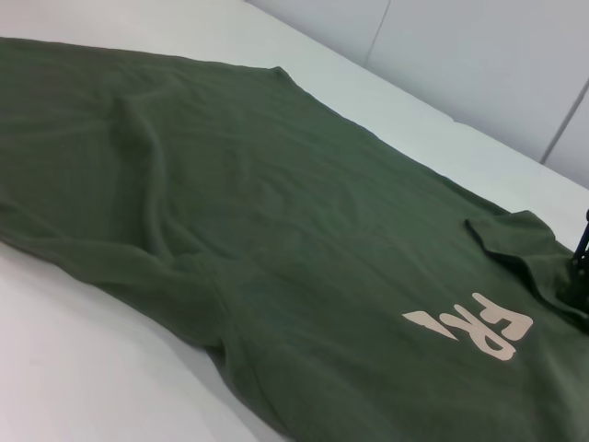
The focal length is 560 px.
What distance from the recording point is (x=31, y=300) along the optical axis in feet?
0.90

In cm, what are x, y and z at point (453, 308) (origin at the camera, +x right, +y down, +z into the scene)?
(11.7, 5.9, 40.1)

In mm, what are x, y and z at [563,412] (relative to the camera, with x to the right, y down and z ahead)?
(163, 112, 337)

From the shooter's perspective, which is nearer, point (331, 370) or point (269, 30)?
point (331, 370)

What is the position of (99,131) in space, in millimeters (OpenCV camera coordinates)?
(-151, -75, 451)

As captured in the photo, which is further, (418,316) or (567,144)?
(567,144)

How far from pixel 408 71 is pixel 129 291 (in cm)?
88.0

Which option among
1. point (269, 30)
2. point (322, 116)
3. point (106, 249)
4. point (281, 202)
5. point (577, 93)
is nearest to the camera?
point (106, 249)

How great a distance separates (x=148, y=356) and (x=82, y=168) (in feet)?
0.58

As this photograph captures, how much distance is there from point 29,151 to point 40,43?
21.7 cm

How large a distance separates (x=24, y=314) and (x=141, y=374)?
0.206 ft

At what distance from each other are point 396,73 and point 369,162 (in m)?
0.52

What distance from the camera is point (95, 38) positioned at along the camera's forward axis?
656 millimetres

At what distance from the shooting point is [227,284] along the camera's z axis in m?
0.29

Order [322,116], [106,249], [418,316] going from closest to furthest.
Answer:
[106,249]
[418,316]
[322,116]

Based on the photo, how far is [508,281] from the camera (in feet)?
1.54

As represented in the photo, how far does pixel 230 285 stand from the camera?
0.29 meters

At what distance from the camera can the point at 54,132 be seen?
0.42 m

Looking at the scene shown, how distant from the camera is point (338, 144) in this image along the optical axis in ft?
2.05

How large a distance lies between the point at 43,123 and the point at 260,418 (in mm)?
295

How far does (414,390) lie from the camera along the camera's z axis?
0.31m

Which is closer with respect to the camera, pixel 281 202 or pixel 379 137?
pixel 281 202

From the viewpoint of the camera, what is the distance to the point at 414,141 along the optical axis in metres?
0.76
